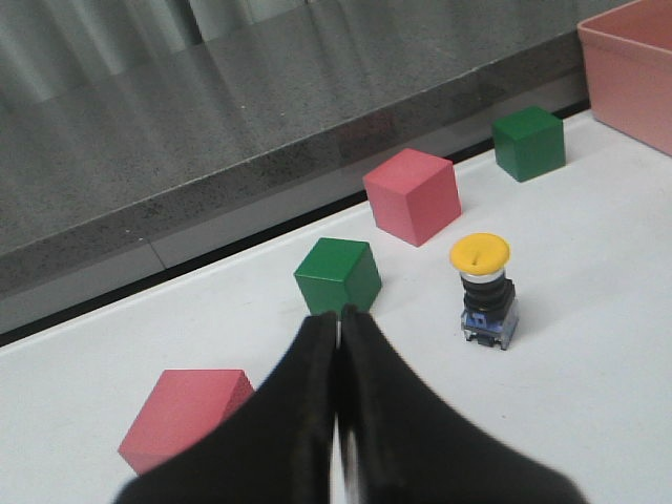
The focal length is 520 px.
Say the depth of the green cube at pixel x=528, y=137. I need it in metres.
Depth: 0.481 metres.

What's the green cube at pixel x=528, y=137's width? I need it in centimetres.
Looks like 6.7 centimetres.

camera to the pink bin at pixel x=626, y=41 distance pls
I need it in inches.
18.2 inches or so.

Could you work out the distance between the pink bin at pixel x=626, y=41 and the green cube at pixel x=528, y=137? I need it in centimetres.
The distance is about 11.4 centimetres.

